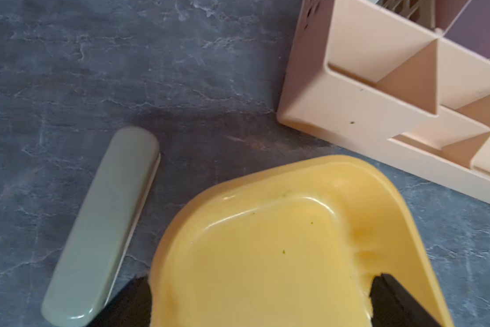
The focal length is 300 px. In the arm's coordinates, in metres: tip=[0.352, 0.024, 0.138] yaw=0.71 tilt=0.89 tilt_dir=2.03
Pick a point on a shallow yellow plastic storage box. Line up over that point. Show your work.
Shallow yellow plastic storage box: pixel (274, 252)
Spot straight below the gripper: (208, 269)
Error right in the picture ≈ 0.049 m
Error up in the picture ≈ 0.011 m
Picture right, in the arm's axes = (cos(yaw), sin(yaw)) = (cos(0.71), sin(0.71)) = (0.758, 0.652)
Picture up, in the arm's axes = (-sin(yaw), cos(yaw)) = (-0.652, 0.758)
Move = error right · picture right + error up · picture up = 0.049 · (0.758, 0.652) + 0.011 · (-0.652, 0.758) = (0.030, 0.040) m
Goal = tip + move = (0.352, 0.024) + (0.030, 0.040) = (0.382, 0.064) m
Distance to move = √(0.030² + 0.040²) = 0.050 m
Lined up before the move (within 0.02 m)? 0.050 ≥ 0.02, so no
